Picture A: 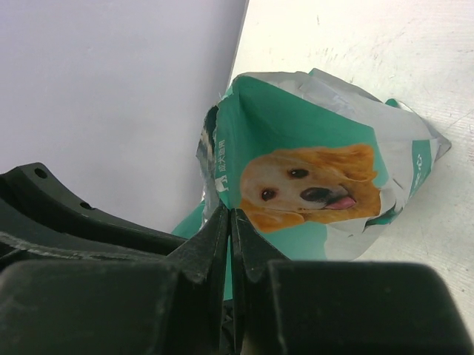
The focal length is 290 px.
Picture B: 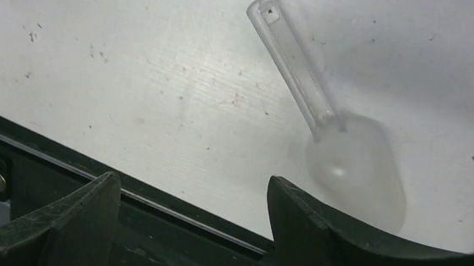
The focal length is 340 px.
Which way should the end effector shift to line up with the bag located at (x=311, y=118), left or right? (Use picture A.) right
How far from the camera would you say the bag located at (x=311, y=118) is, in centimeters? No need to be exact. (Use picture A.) 17
